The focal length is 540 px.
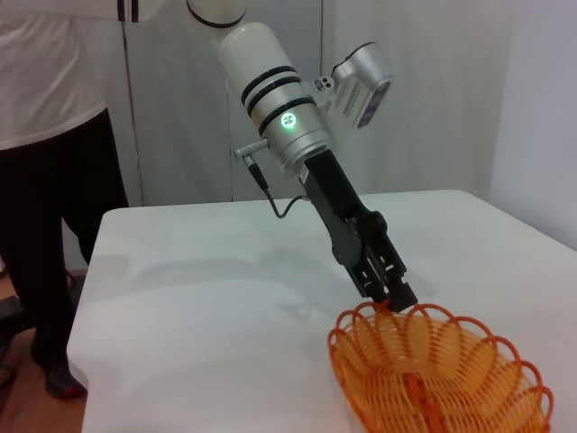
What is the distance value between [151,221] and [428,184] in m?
0.835

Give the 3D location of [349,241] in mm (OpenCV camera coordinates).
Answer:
(45, 19, 450)

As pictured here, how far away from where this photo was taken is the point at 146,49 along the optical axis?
1.939 m

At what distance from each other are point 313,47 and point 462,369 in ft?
5.867

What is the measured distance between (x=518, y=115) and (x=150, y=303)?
2.042ft

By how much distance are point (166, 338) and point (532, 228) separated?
1.828 feet

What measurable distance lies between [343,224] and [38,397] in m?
1.154

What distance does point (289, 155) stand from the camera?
460 millimetres

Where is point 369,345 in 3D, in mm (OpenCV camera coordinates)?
(59, 101, 432)

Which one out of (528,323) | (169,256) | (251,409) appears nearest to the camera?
(251,409)

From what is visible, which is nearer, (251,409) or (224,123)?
(251,409)

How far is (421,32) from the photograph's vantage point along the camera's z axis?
136.6 centimetres

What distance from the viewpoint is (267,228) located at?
75.2cm

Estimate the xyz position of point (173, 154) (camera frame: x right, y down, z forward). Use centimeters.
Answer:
(-46.4, -24.2, 209.6)

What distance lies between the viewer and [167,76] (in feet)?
6.524

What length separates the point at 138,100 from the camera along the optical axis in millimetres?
1999

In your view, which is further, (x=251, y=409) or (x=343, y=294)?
(x=343, y=294)

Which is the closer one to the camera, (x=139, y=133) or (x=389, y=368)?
(x=389, y=368)

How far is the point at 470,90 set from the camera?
1.181 m

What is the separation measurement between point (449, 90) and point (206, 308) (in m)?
0.921

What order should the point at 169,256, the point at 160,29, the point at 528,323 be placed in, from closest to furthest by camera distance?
the point at 528,323 → the point at 169,256 → the point at 160,29

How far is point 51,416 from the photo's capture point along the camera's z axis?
4.083 feet

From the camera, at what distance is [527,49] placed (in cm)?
82.1
